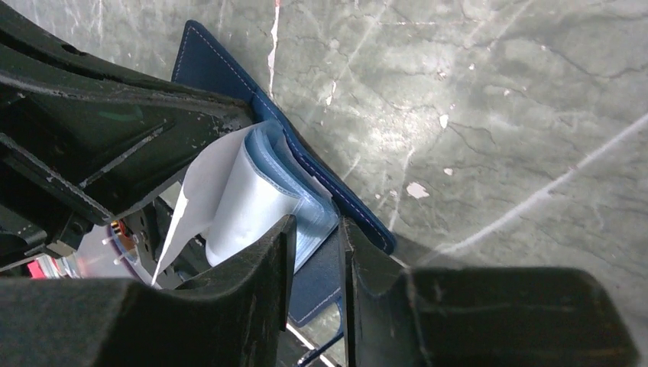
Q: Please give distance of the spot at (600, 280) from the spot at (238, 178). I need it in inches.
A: 5.5 inches.
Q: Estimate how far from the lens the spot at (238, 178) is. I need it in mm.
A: 154 millimetres.
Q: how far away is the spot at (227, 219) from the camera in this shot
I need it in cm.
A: 16.6 centimetres.
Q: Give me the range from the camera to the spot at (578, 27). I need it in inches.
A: 3.2 inches.
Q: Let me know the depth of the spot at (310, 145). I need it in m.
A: 0.155 metres.
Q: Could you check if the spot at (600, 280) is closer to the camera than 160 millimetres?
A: Yep.
